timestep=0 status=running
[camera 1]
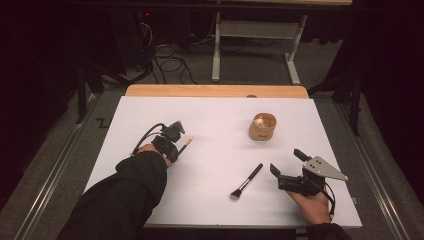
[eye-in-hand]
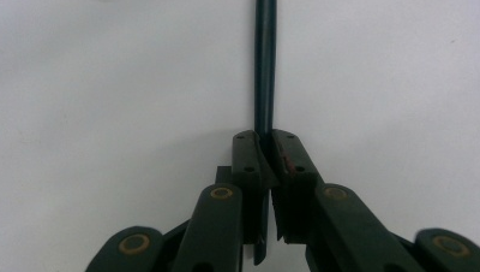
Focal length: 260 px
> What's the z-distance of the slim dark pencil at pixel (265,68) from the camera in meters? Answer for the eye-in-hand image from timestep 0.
0.100 m
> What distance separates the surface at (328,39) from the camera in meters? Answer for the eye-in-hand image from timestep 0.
0.104 m
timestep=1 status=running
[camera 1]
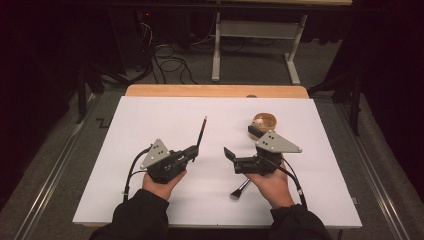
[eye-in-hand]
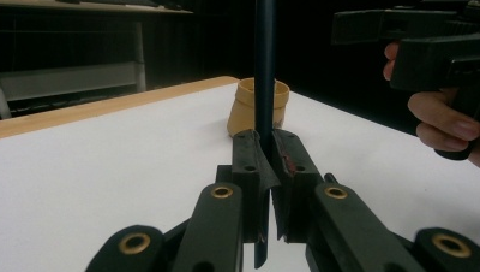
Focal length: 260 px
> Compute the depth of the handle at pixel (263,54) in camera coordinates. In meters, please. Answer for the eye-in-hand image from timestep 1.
0.085 m
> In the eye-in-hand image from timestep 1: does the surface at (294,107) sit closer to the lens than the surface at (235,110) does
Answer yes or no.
no
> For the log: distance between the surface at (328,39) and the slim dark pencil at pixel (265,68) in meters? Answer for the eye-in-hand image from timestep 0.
0.028 m
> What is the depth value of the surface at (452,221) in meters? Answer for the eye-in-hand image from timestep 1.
0.284 m
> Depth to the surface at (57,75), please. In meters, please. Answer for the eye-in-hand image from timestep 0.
0.102 m
